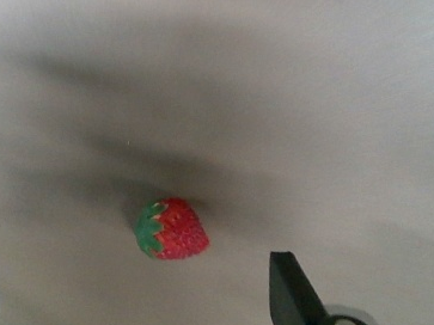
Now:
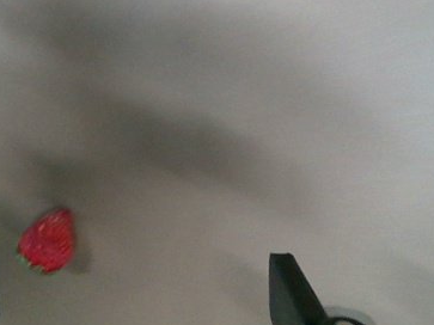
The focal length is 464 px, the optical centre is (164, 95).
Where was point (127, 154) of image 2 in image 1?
[244, 121]
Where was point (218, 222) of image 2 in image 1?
[369, 169]
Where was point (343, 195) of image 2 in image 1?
out of view
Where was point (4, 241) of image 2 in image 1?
[116, 258]
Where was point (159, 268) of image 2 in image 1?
[310, 238]
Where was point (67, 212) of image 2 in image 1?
[186, 204]
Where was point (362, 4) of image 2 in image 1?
out of view
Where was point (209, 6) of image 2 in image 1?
out of view
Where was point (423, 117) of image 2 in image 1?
out of view
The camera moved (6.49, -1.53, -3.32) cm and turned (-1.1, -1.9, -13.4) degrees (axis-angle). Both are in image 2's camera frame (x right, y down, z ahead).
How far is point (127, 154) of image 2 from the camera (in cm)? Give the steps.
Same point in image 1: (244, 121)
Lens distortion: small
Corrected for the turn = (244, 121) rotated by (1.1, 1.9, 13.4) degrees = (252, 132)
Shift in x = 252 - 127 = 125 px
Pixels from centre = 252 - 164 = 88 px
Depth = (focal length * move right - pixels from centre * move ahead) / shift = (464 * 6.49 - 88 * (-3.32)) / 125 = (3011.36 - (-292.16)) / 125 = 3303.52 / 125 = 26.4 cm
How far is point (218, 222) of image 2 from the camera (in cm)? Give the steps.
Same point in image 1: (369, 169)
Lens distortion: small
Corrected for the turn = (369, 169) rotated by (1.1, 1.9, 13.4) degrees = (365, 209)
Shift in x = 365 - 218 = 147 px
Pixels from centre = 365 - 164 = 201 px
Depth = (focal length * move right - pixels from centre * move ahead) / shift = (464 * 6.49 - 201 * (-3.32)) / 147 = (3011.36 - (-667.32)) / 147 = 3678.68 / 147 = 25.0 cm
